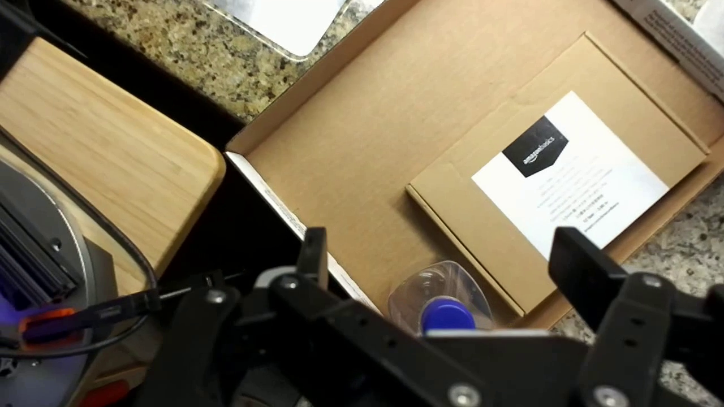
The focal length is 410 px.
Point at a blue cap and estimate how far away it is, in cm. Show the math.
Pixel: (449, 315)
Edges: (421, 316), (470, 312)
Size in pixels = √((470 - 421)² + (316 - 312)²) = 49 px
Actual size ≈ 2.8 cm
Distance = focal length · actual size / size in pixels = 410 · 2.8 / 49 = 23.4 cm
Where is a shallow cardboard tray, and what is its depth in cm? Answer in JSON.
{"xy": [339, 147], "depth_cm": 43.4}
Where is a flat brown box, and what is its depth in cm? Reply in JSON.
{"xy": [480, 238], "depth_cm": 38.8}
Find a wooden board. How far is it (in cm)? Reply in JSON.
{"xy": [130, 141], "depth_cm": 34.1}
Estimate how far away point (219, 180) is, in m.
0.349
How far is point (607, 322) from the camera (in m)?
0.091
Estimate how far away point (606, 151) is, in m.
0.389
